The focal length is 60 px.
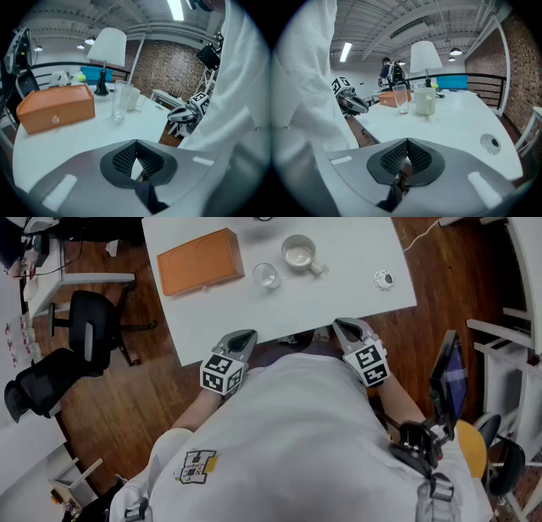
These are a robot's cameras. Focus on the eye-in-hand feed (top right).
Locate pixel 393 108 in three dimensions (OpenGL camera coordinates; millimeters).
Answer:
(-89, -8, -397)

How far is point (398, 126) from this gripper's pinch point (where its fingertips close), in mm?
117

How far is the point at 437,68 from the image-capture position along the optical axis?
32.5cm

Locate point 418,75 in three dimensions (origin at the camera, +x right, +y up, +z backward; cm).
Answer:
(96.2, 278.6, -531.3)

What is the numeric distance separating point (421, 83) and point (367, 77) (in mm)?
3817

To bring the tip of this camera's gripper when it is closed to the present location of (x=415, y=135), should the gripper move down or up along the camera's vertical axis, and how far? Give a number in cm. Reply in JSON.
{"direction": "down", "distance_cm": 2.7}

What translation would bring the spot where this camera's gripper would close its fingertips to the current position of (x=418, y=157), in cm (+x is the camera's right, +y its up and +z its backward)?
(2.3, -1.7, 3.4)

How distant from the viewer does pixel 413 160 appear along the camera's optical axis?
8.4 centimetres

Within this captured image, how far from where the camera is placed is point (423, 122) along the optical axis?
214 mm

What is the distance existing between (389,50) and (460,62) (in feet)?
17.744

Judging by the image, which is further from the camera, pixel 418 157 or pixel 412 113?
pixel 412 113

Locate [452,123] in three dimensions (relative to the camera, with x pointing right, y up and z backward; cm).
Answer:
(14.3, -5.5, -17.5)

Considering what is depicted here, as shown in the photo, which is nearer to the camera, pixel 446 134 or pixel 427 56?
pixel 446 134

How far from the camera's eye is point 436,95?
0.456 m

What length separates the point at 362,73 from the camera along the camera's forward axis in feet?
10.012

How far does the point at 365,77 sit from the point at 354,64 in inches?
40.33

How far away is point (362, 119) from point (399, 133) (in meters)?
0.255

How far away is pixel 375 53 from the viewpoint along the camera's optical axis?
292.3cm

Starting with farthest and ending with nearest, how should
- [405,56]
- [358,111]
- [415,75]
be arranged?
1. [415,75]
2. [405,56]
3. [358,111]

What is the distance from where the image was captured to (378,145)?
0.075 m

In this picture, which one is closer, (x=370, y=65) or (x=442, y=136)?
(x=442, y=136)

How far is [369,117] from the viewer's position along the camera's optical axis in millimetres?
319

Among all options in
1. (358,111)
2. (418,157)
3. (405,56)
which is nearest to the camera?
(418,157)

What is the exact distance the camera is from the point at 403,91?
0.884 feet

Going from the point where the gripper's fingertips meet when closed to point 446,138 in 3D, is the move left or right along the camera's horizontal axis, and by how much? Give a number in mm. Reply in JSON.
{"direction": "right", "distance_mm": 107}

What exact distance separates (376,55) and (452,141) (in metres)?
4.957

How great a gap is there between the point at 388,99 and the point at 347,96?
9.43 inches
